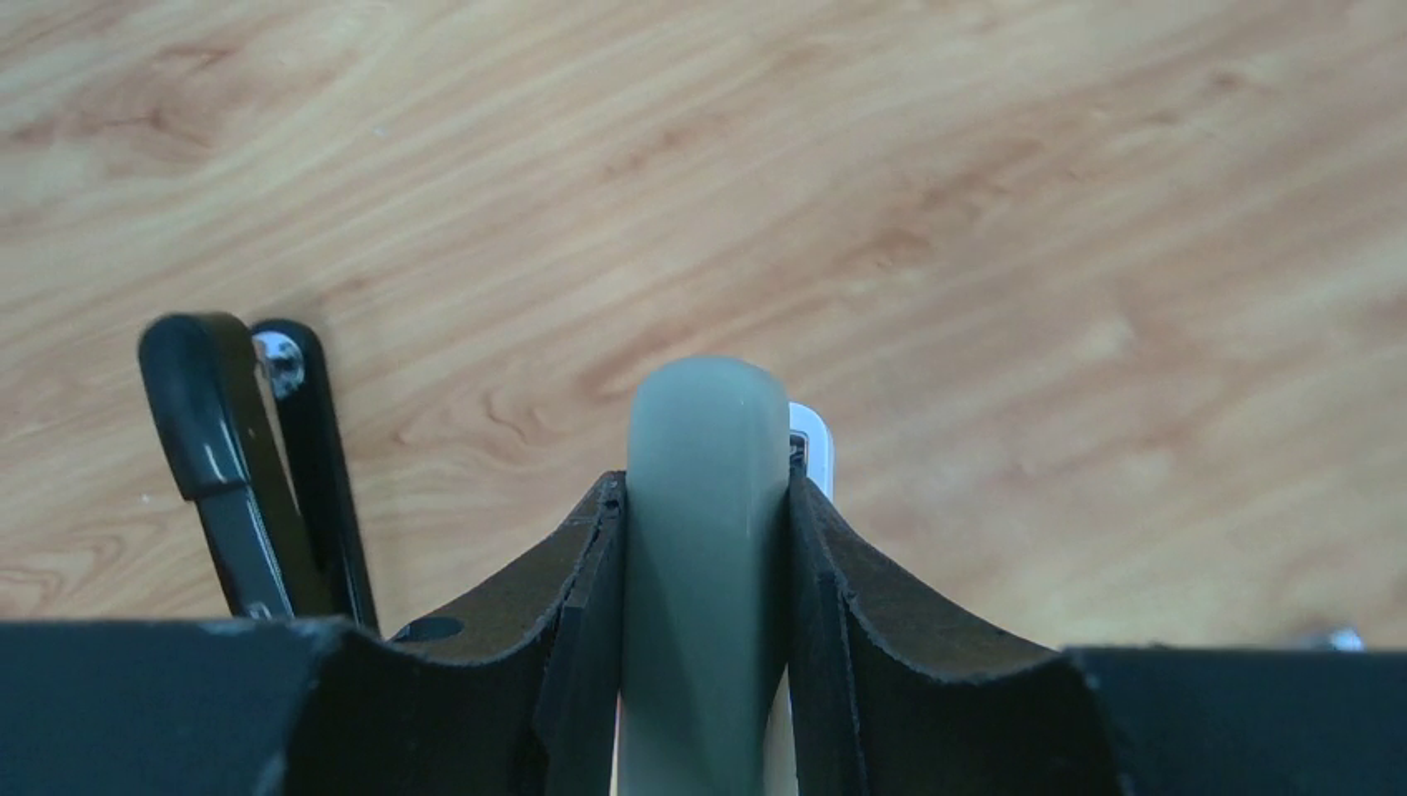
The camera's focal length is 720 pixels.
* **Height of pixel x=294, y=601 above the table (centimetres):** 3.7
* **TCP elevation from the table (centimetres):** 13.6
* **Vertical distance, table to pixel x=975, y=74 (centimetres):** 0.0
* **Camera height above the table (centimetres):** 28.6
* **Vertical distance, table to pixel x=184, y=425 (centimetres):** 5.8
